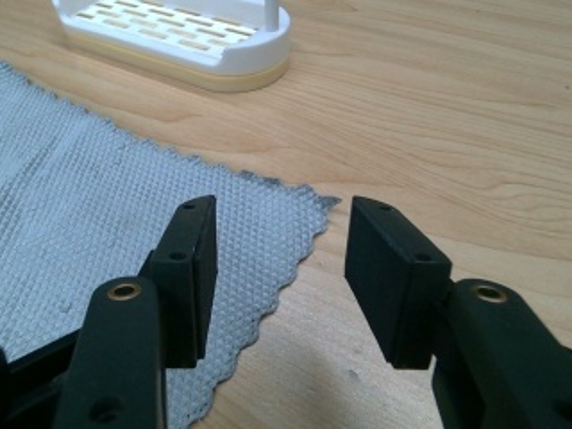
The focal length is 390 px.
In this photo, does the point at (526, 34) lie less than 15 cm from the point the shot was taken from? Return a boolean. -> false
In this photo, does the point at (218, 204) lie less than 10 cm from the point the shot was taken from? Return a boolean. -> false
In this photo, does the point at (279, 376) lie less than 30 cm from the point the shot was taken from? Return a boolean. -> true
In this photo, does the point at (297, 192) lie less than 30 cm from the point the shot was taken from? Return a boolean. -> true
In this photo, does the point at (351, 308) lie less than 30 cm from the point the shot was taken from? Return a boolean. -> true
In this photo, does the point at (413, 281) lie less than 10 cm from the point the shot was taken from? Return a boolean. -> true
